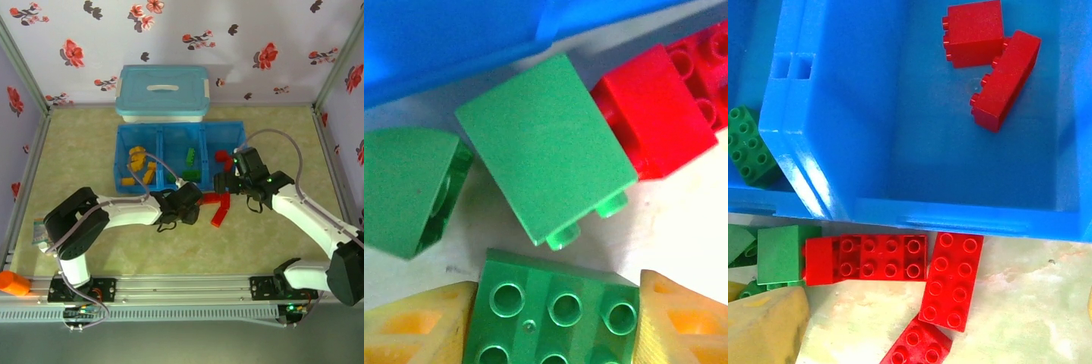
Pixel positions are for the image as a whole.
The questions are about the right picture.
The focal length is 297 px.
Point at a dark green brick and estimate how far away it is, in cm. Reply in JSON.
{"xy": [744, 144], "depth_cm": 23.3}
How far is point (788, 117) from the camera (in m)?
0.129
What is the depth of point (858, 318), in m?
0.220
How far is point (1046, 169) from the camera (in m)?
0.217
